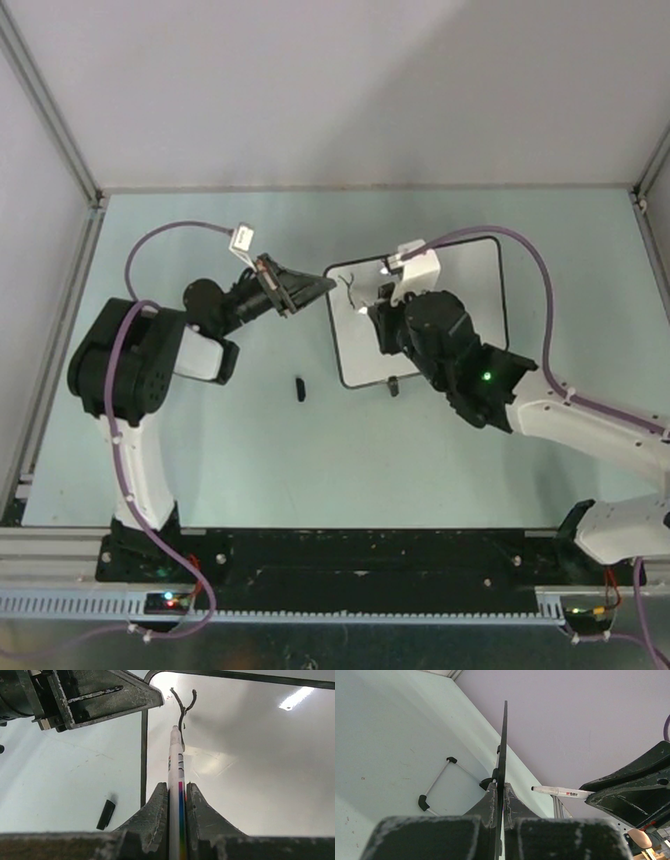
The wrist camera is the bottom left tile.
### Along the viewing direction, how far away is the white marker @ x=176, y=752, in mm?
Approximately 168 millimetres.

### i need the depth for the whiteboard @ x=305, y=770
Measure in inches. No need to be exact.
Approximately 9 inches.

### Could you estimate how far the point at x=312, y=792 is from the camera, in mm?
Approximately 229 millimetres.

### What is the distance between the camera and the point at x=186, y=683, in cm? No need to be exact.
Approximately 22 centimetres.

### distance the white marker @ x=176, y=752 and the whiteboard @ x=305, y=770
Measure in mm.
Approximately 131 millimetres.

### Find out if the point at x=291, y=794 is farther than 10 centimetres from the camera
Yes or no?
Yes.

